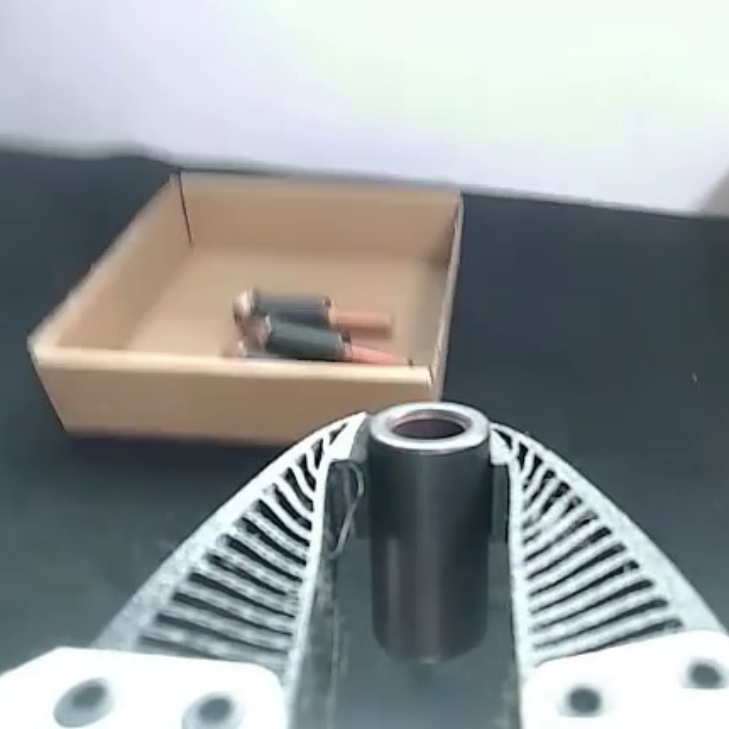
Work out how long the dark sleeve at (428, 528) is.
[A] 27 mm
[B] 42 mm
[B] 42 mm
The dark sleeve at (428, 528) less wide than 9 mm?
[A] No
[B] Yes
[A] No
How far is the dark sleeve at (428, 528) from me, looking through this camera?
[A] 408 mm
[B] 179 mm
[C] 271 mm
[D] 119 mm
[D] 119 mm
